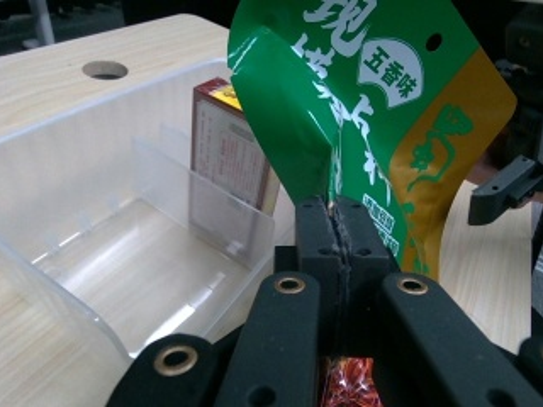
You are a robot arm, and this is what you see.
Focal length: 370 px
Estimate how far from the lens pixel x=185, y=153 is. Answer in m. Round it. approx. 0.29 metres
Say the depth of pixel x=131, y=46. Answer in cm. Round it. approx. 51 centimetres
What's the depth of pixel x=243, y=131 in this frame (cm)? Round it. approx. 21 centimetres
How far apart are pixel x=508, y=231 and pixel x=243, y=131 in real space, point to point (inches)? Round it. approx. 13 inches
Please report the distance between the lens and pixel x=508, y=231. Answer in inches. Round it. approx. 15 inches
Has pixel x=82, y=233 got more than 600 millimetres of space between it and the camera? no
